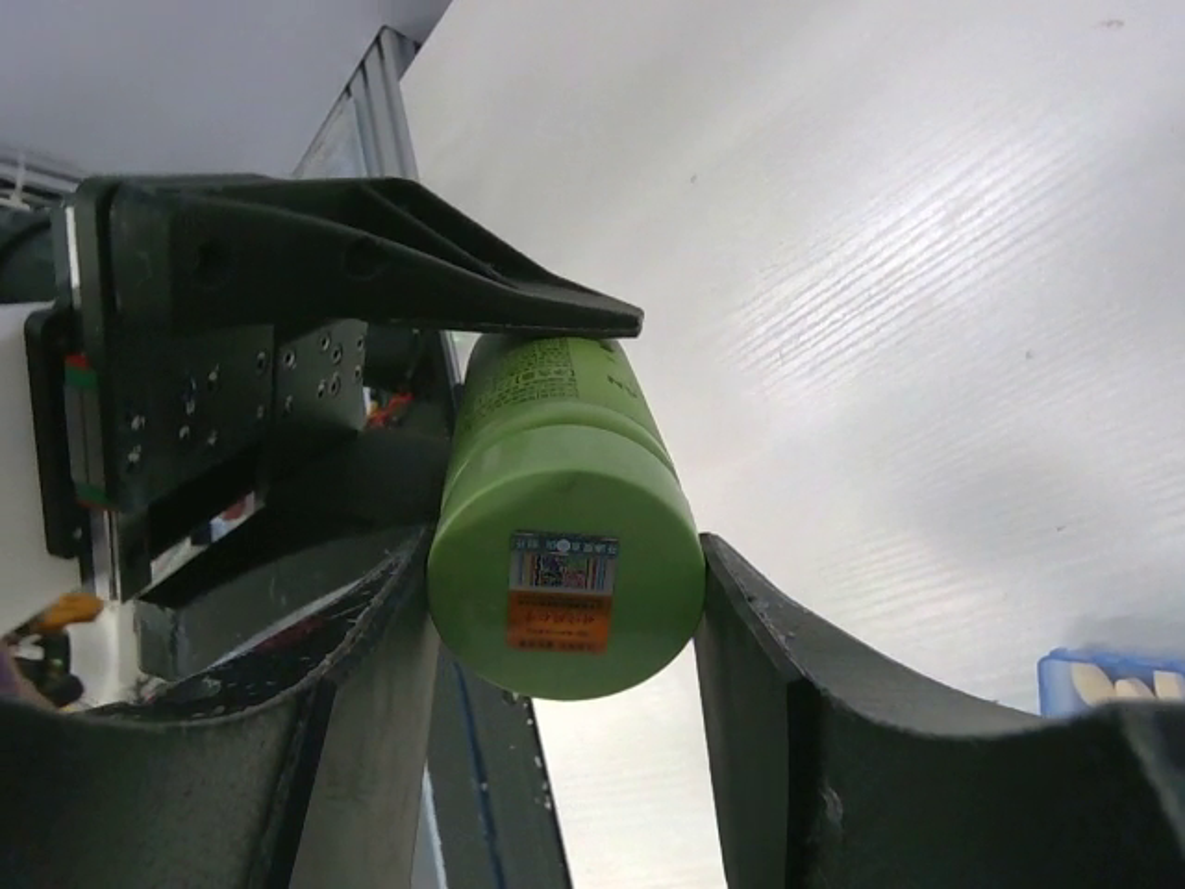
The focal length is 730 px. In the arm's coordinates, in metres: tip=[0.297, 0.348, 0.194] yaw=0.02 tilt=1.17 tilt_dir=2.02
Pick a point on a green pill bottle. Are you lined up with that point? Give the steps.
Green pill bottle: pixel (565, 560)
Going straight down, the gripper lands at: (909, 545)
Error right in the picture ≈ 0.018 m (measured parallel to the ground, though from here the point appears left of the landing spot)
Error up in the picture ≈ -0.001 m
Picture right, in the arm's axes = (cos(yaw), sin(yaw)) = (cos(0.02), sin(0.02)) = (1.000, 0.020)
Picture up, in the arm's axes = (-sin(yaw), cos(yaw)) = (-0.020, 1.000)
Move = error right × picture right + error up × picture up = 0.018 × (1.000, 0.020) + (-0.001) × (-0.020, 1.000) = (0.018, -0.001) m
Goal = tip + move = (0.297, 0.348) + (0.018, -0.001) = (0.315, 0.347) m
Length of the move = √(0.018² + (-0.001)²) = 0.018 m
Lined up (within 0.02 m)? 0.018 < 0.02, so yes
